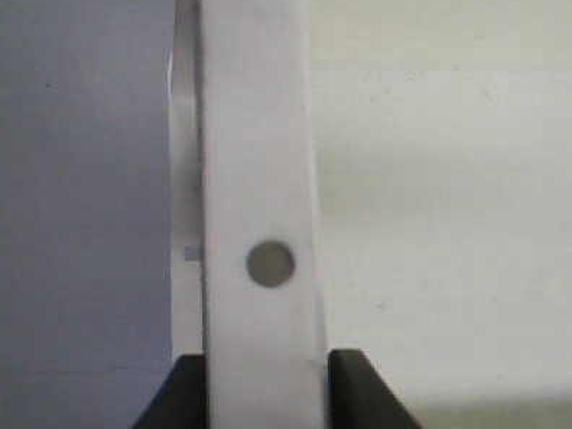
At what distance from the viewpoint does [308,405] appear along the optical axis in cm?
9.7

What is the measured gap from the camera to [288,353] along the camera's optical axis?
0.097 meters

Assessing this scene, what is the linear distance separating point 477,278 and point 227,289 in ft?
1.309

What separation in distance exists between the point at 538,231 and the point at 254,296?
0.459 metres

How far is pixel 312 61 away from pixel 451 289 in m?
0.172

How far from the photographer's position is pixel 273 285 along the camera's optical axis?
0.097 metres

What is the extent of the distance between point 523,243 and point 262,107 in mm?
436

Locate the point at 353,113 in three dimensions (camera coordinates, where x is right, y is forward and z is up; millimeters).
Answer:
(47, 497, 70)

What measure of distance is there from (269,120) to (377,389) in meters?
0.042

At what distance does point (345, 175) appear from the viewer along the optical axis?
1.566ft

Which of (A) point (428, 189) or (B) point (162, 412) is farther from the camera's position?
(A) point (428, 189)

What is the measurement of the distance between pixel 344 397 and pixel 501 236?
1.393ft

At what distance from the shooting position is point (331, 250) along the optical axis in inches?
17.71

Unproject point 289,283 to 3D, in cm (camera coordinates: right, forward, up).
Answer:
(0.0, 9.7, -0.9)

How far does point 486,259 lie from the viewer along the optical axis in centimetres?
48.3

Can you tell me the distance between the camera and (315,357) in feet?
0.318

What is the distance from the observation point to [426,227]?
485mm

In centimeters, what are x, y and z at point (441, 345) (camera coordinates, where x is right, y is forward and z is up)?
(9.2, 42.4, -7.8)

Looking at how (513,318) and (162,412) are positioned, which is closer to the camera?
(162,412)

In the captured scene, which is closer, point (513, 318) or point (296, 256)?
point (296, 256)

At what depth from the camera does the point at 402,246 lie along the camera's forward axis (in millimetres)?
470
